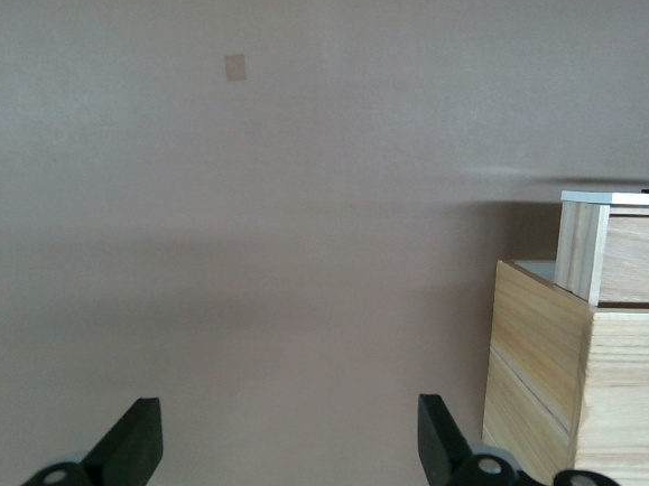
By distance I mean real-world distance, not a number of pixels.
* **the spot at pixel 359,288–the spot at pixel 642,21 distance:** 44.7 cm
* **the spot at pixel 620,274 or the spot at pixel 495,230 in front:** the spot at pixel 620,274
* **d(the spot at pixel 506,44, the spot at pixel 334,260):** 32.2 cm
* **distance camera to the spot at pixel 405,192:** 53.0 cm
